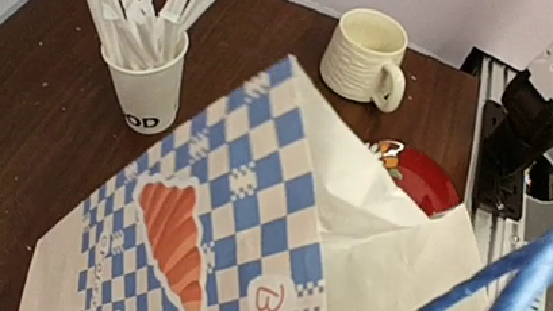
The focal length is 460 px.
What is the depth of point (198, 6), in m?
0.40
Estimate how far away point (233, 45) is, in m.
0.60
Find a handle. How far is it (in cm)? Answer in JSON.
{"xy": [387, 98], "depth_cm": 55.6}
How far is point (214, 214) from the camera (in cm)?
17.5
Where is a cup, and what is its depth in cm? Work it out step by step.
Pixel: (360, 68)
Edge pixels: (330, 43), (399, 68)
Size in pixels = √((399 - 330)² + (68 - 43)²) = 73 px
Actual size ≈ 9.1 cm
Depth = focal length · actual size / size in pixels = 460 · 9.1 / 73 = 57.3 cm
